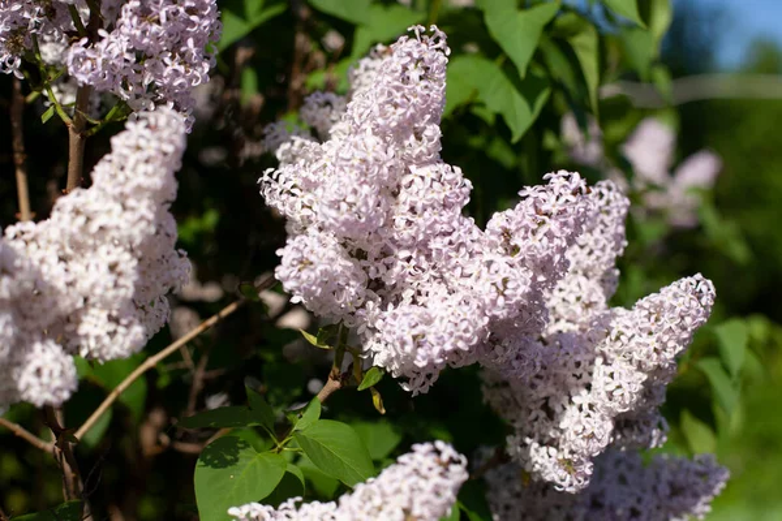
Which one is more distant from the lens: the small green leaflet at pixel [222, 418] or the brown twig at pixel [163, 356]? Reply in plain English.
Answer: My answer is the brown twig.
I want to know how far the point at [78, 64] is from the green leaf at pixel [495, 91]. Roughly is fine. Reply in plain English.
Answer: Estimated: 248 millimetres.
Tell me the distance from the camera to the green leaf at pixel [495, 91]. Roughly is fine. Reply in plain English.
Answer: 704 millimetres or so.
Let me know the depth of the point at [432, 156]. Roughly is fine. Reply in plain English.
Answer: Roughly 566 millimetres.
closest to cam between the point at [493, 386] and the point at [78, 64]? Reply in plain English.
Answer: The point at [78, 64] is the nearer one.
